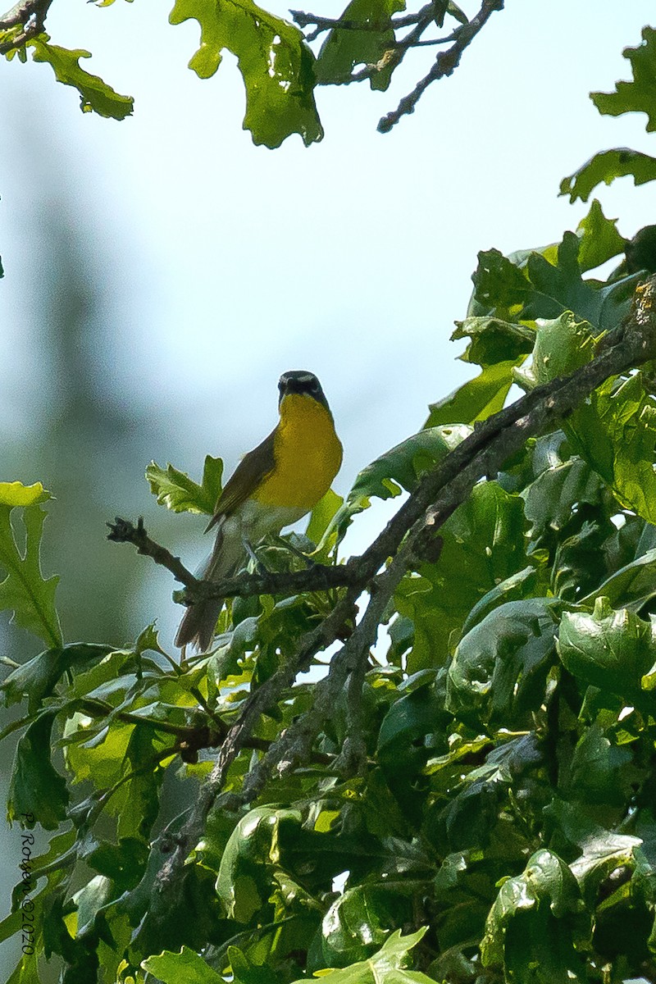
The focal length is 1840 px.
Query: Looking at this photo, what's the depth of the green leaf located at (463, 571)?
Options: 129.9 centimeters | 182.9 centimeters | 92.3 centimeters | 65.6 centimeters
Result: 92.3 centimeters
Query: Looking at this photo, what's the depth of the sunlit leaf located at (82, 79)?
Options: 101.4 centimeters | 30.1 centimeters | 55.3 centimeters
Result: 101.4 centimeters
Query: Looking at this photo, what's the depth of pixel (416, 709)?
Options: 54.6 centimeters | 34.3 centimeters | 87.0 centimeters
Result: 87.0 centimeters
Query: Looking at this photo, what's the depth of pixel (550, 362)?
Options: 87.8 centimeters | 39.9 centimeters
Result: 87.8 centimeters
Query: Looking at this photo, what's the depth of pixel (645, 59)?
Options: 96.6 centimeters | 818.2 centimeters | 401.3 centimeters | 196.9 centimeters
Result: 96.6 centimeters
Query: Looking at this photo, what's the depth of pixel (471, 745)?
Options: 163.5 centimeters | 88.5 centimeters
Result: 88.5 centimeters
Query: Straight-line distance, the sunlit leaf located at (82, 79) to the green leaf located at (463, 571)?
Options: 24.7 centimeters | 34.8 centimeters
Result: 34.8 centimeters
